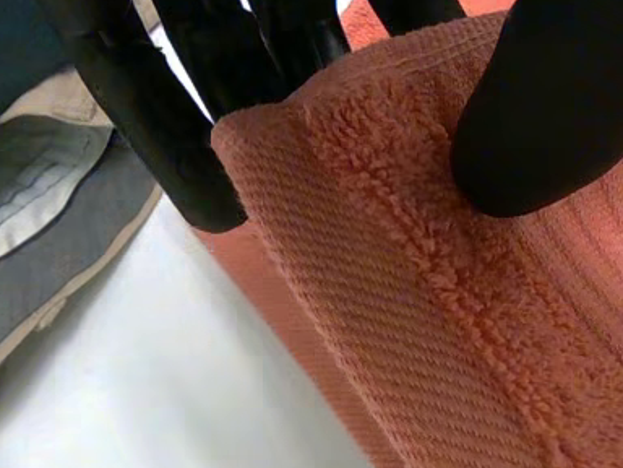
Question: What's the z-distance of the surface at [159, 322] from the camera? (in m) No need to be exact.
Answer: 0.23 m

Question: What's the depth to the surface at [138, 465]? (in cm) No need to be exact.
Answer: 21 cm

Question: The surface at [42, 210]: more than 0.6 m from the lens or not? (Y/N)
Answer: N

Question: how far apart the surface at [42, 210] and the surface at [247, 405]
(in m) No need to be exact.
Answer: 0.14 m

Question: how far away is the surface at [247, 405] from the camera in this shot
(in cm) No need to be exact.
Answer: 20 cm

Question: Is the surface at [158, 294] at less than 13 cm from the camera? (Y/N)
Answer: N

